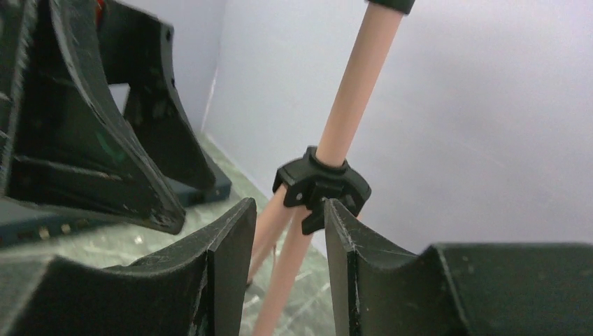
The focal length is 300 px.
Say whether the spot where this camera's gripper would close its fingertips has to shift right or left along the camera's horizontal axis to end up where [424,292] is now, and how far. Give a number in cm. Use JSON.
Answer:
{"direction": "right", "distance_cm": 2.1}

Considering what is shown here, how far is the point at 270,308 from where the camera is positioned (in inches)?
10.29

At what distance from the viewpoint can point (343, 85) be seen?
0.176 meters

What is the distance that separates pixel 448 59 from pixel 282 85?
323 millimetres

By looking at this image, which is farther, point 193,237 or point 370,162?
point 370,162

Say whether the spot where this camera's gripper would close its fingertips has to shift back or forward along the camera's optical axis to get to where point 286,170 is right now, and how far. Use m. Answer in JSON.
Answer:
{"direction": "forward", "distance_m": 0.042}

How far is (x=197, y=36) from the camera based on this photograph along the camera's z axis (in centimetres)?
72.3

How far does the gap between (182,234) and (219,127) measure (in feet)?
1.205

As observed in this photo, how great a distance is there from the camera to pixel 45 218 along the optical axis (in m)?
0.411

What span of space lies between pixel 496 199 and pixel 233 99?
23.29 inches

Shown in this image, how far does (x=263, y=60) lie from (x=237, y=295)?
2.008 feet

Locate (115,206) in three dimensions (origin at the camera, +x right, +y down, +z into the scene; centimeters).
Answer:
(-9.9, 2.1, 15.9)

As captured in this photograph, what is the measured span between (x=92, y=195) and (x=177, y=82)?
0.668m

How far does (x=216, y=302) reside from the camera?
0.081 metres

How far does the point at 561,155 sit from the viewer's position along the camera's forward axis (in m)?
0.323

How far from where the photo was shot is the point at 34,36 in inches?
4.66

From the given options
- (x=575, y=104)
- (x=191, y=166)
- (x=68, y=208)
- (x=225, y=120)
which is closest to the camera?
(x=68, y=208)

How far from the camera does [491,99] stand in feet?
1.195

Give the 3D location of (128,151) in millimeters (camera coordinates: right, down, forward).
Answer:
(-86, -7, 149)

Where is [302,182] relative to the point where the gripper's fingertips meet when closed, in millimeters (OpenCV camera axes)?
(6, -9, 39)

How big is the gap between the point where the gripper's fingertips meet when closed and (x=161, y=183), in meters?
0.070

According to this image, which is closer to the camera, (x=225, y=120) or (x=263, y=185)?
(x=263, y=185)

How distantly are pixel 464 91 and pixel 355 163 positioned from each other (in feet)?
0.641

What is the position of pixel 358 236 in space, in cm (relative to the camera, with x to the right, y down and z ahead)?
(1.7, 2.2, 9.4)

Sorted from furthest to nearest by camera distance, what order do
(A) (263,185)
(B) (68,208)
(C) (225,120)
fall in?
(C) (225,120)
(A) (263,185)
(B) (68,208)

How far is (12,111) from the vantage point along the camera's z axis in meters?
0.125

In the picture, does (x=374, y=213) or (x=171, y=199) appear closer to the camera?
(x=171, y=199)
